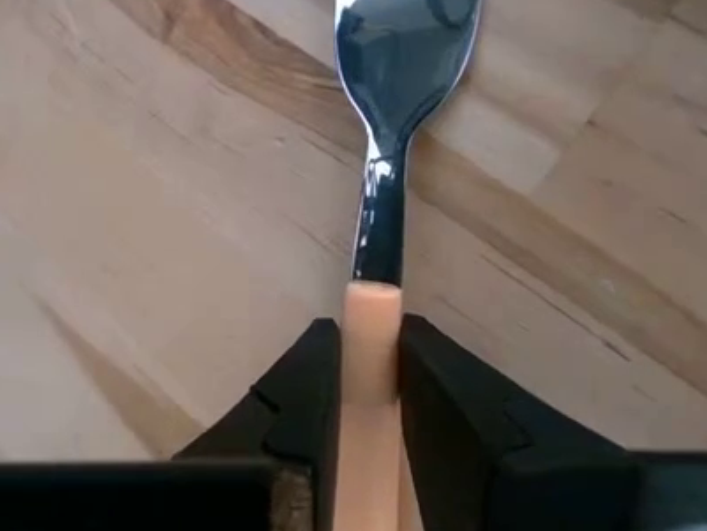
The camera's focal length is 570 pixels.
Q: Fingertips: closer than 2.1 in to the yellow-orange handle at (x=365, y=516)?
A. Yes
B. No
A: A.
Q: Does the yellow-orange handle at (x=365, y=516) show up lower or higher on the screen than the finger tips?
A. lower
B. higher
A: A.
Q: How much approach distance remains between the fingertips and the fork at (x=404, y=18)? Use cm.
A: 0.8 cm
